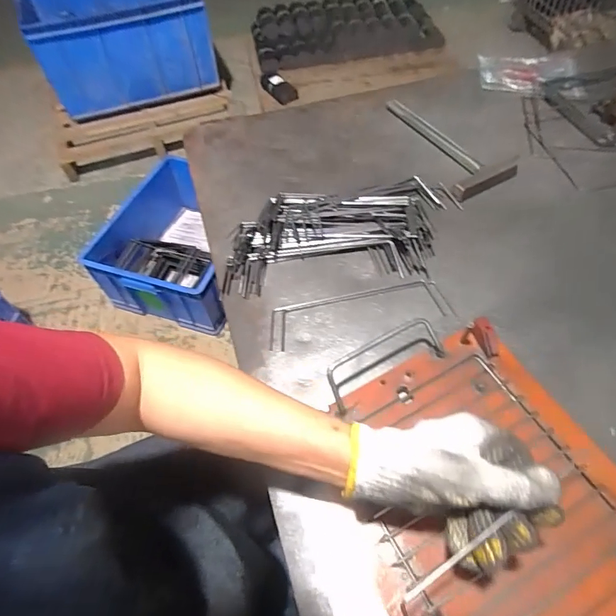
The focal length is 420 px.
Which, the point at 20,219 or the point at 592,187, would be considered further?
the point at 20,219

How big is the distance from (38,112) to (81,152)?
0.347 meters

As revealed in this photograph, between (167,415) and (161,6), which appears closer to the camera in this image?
(167,415)

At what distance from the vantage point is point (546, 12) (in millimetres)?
2147

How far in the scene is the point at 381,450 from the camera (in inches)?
11.69

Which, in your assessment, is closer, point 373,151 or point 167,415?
point 167,415

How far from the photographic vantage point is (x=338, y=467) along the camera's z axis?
0.308 m

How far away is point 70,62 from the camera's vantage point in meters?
1.757

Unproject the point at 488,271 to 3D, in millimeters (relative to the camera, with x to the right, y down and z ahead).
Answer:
(230, -46, 535)

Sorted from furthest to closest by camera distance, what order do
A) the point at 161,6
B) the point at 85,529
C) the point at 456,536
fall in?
1. the point at 161,6
2. the point at 456,536
3. the point at 85,529

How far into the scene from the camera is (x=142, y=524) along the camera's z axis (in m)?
0.353

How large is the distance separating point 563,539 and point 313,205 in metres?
0.468

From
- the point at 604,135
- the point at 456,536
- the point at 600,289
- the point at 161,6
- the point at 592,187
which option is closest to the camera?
the point at 456,536

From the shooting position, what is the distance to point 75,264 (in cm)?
156.1

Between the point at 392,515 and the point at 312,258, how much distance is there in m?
0.327

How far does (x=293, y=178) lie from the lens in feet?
2.202

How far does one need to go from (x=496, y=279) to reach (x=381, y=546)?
1.114 feet

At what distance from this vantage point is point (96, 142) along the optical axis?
1831mm

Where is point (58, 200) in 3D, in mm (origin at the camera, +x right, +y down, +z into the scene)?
(-1021, -440, 1769)

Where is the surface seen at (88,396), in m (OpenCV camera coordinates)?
(-0.149, 0.060, 0.291)

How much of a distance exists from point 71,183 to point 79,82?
426 millimetres

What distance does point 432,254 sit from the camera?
0.559 m

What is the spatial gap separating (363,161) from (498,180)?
0.206 meters
